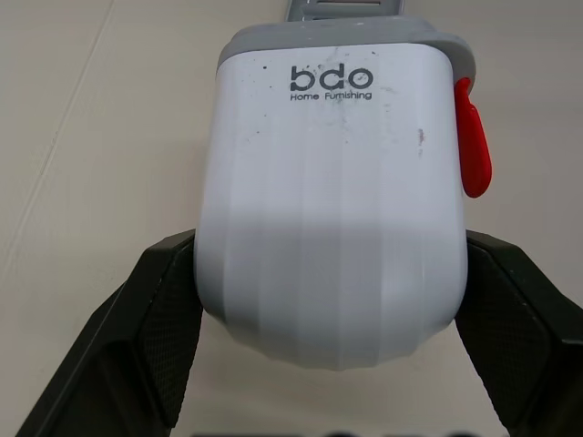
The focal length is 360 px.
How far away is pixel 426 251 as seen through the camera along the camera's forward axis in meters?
0.070

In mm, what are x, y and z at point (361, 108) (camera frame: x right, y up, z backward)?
(15, 24, -78)

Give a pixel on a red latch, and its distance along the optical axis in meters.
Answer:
[473, 137], 0.091 meters

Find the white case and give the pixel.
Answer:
[332,201]

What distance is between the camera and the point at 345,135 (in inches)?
3.02

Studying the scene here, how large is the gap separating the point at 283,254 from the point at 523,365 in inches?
1.90

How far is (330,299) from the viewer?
0.068 m

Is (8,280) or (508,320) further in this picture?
(8,280)

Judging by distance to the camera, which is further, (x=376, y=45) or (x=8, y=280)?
(x=8, y=280)

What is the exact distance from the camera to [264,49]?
0.089 metres

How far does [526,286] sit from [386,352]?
0.095ft

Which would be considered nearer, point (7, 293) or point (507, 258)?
point (507, 258)

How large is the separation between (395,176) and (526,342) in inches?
1.52

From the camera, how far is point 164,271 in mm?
71

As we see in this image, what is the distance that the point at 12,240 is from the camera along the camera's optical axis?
163 mm

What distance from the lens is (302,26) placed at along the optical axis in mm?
90

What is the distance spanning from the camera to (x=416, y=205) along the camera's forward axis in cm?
7.1

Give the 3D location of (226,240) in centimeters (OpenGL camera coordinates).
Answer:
(-1.4, -0.5, -7.4)

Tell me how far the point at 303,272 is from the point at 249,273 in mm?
11
